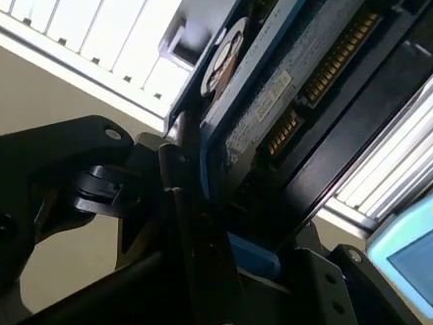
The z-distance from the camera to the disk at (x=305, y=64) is 0.102 meters.
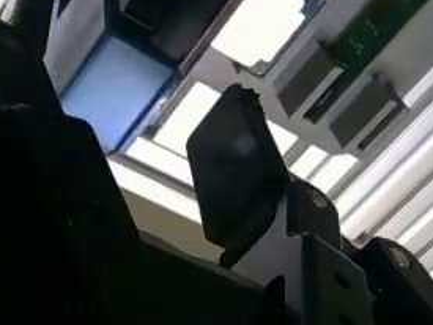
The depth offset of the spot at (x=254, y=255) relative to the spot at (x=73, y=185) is 0.033 meters.
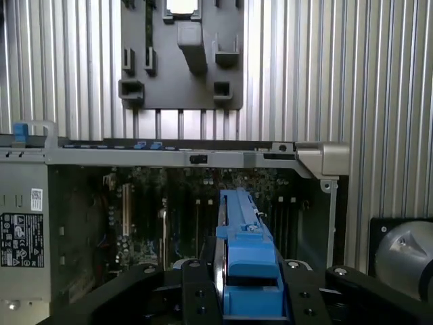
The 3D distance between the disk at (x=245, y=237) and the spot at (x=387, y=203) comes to 0.462 meters.
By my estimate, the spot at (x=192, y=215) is 0.452 meters from the camera.
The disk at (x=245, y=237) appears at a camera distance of 0.114 meters.
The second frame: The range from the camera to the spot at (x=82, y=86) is 0.138 meters.
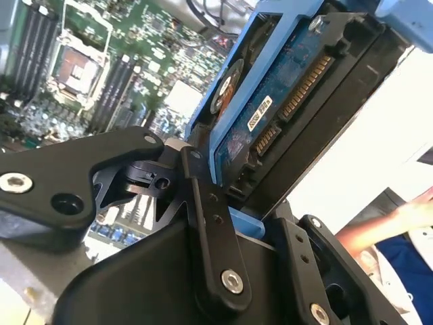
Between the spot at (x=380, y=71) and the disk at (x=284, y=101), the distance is 0.030 meters.
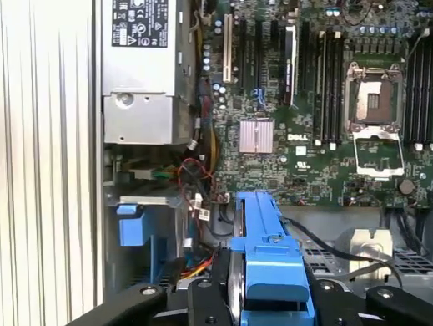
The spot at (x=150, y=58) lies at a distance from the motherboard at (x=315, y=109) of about 0.238 meters.
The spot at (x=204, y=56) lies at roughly 0.436 meters from the camera.
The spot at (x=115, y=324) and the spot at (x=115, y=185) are 0.258 meters apart.
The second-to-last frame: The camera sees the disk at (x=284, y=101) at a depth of 0.095 meters.
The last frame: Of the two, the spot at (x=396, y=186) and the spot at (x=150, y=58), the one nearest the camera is the spot at (x=150, y=58).
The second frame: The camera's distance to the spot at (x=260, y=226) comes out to 0.119 meters.
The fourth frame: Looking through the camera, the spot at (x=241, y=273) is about 0.068 meters away.
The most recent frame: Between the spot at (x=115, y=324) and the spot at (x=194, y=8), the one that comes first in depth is the spot at (x=115, y=324).
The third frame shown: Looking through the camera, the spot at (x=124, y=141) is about 0.441 meters away.
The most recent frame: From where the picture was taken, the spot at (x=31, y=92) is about 0.311 meters away.
